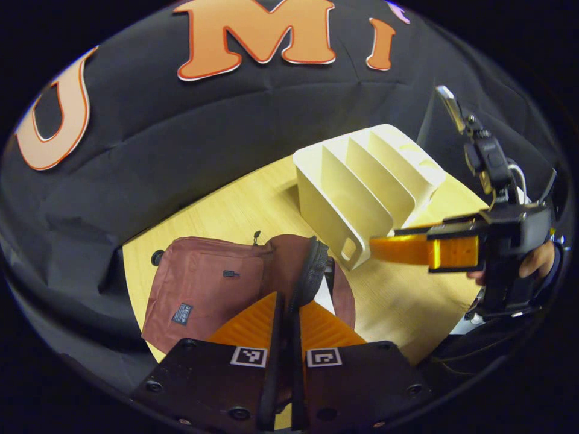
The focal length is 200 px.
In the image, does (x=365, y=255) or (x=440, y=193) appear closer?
(x=365, y=255)

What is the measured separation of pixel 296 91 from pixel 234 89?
6.63 inches

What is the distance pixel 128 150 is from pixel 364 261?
576mm

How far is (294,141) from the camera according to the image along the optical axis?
56.9 cm

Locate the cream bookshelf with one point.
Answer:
(362,181)

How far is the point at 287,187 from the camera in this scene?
1.837ft

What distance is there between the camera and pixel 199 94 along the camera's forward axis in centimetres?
27.1

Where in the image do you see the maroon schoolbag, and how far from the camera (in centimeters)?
[205, 283], 32.0 centimeters

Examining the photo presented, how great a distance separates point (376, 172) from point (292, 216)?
24.4 cm

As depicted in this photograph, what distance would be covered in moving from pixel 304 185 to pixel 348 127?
0.471 m

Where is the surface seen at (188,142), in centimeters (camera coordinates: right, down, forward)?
(-22.0, -18.8, 35.4)

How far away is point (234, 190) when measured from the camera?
56.9 centimetres

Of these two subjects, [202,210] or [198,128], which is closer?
[198,128]

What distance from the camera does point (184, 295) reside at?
11.91 inches

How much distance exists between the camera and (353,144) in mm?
401

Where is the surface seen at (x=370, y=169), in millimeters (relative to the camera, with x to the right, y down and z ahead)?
(184, -123, 398)

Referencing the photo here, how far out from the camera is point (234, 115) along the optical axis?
0.364 meters

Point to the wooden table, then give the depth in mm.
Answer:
[235, 211], 521 mm

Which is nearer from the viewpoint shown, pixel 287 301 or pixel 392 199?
pixel 287 301

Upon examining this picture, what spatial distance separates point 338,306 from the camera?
30.9 centimetres
